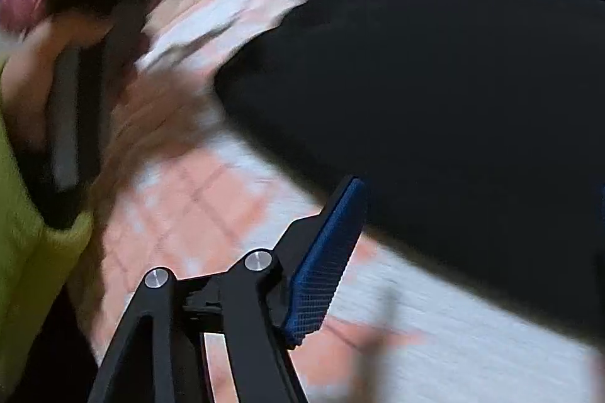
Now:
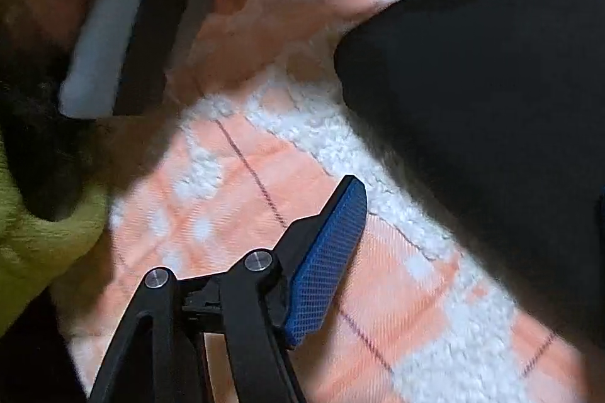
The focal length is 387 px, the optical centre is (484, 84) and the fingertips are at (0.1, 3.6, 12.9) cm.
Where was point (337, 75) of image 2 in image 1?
[229, 120]
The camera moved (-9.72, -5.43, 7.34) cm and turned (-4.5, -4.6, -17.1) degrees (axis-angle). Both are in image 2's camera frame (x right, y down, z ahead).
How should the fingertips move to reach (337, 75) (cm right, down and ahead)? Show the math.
Match in image 1: (229, 120)
Lens distortion: too large to triangulate
Depth ≈ 14.9 cm
Right of the camera ≈ -6.0 cm
Down from the camera ≈ -0.4 cm
From the fingertips = (right, down, depth) - fingertips = (-6.0, -0.4, 14.9) - (0.1, 3.6, 12.9) = (-6.1, -4.0, 2.0) cm
Between the fingers? no
